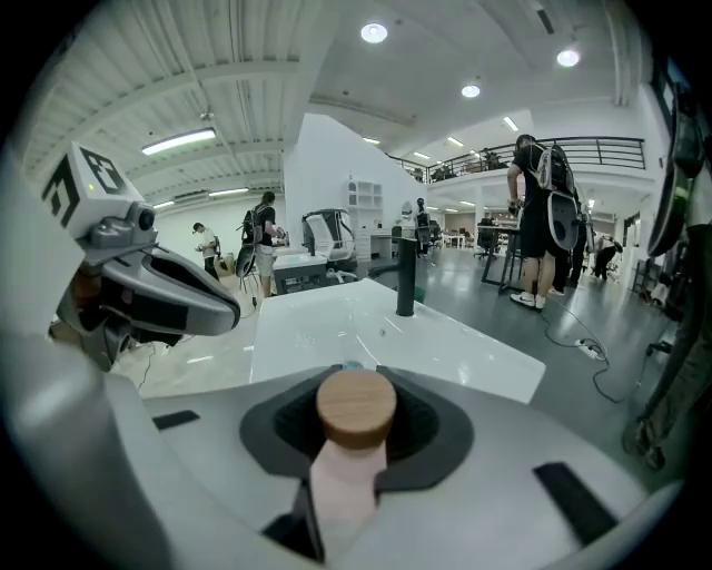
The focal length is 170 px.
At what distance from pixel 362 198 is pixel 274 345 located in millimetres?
4086

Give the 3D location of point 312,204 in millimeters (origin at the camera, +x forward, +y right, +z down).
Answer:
(3099, -933, -1593)

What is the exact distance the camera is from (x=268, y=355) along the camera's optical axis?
290 millimetres

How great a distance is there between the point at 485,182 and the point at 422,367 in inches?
262.71

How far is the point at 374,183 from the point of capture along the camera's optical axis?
12.559 feet

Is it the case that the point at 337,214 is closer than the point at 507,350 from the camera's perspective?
No

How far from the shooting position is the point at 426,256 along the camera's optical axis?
4.457m

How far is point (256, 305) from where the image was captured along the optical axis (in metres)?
2.363

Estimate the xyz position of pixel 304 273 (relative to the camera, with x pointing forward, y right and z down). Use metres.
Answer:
(1.258, -0.421, -0.083)

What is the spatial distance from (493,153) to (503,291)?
18.963ft

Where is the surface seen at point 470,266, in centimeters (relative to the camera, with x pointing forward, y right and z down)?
(310.6, 230.6, -36.3)

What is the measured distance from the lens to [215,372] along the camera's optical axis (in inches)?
41.97

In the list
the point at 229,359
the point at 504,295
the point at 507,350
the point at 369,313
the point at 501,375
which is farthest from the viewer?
the point at 504,295

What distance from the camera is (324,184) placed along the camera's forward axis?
10.481 feet

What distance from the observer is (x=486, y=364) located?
0.219 metres

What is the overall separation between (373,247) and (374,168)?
2071mm

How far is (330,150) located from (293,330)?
13.532ft

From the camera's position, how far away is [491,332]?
3.471ft

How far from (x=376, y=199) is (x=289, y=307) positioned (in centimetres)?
417.2

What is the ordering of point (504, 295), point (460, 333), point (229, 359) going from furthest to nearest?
point (504, 295) > point (229, 359) > point (460, 333)

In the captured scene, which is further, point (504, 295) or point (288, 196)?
point (288, 196)

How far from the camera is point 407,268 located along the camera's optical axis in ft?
1.177
